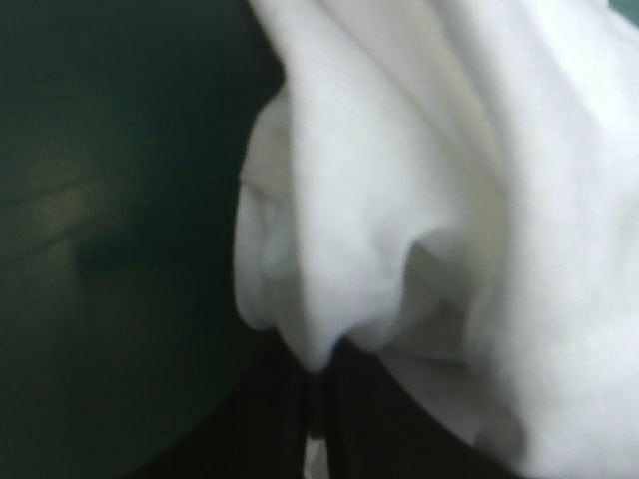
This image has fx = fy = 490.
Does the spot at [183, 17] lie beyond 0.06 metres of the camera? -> yes
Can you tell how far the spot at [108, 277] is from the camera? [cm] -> Looks like 10.4 centimetres.
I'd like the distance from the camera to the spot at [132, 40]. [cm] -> The spot at [132, 40] sits about 8.9 centimetres away.
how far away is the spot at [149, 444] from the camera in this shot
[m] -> Approximately 0.120 metres.
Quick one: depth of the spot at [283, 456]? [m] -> Looks like 0.062 metres.
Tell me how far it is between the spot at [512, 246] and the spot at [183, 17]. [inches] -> That's roughly 3.1 inches.
